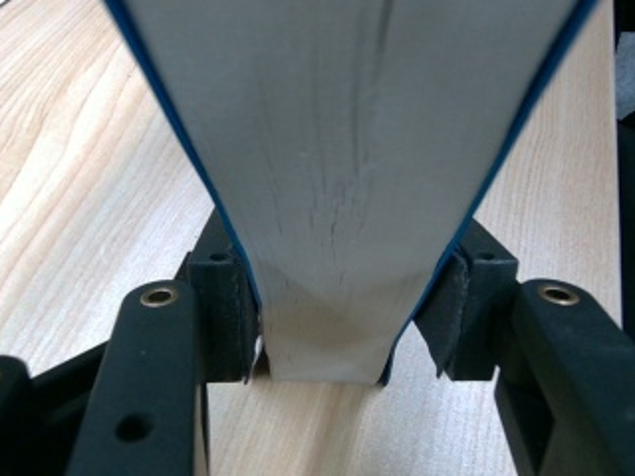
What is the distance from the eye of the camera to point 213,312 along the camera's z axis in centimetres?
8.1

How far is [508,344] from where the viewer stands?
3.06 inches

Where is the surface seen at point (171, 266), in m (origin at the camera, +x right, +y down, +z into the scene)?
(-0.055, 0.011, 0.160)

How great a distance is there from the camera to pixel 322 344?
0.094 metres

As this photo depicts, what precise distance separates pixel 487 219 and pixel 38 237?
0.585ft

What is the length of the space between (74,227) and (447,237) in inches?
6.12

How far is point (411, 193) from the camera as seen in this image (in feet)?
0.195

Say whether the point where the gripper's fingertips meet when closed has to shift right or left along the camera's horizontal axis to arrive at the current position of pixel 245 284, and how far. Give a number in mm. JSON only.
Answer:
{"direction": "left", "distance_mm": 21}

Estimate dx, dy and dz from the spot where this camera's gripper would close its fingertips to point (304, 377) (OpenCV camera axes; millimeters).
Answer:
(-11, 35, 15)

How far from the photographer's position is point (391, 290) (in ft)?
0.258

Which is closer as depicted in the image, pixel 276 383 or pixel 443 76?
pixel 443 76

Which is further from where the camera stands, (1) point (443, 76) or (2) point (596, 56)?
(2) point (596, 56)

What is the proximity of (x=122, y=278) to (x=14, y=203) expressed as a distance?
0.212ft

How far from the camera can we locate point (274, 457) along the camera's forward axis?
12.7 centimetres

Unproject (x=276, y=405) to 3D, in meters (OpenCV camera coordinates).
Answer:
(-0.013, 0.053, 0.135)

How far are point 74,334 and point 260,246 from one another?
0.371ft

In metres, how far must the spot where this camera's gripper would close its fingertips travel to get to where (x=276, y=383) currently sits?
0.052

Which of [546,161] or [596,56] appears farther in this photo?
[596,56]

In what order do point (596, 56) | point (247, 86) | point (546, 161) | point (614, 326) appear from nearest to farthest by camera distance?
point (247, 86) → point (614, 326) → point (546, 161) → point (596, 56)

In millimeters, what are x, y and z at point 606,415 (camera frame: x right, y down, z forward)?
(33, 21, 51)

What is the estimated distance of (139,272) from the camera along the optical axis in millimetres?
158

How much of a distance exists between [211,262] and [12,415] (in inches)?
1.43

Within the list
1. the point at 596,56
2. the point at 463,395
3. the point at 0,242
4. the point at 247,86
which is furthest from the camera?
the point at 596,56

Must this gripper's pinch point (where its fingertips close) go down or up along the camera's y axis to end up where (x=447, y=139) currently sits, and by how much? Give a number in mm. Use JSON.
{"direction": "up", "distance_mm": 18}

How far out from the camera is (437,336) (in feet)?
0.293

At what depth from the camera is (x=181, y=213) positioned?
17.3 centimetres

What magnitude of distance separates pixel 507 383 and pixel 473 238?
0.090 ft
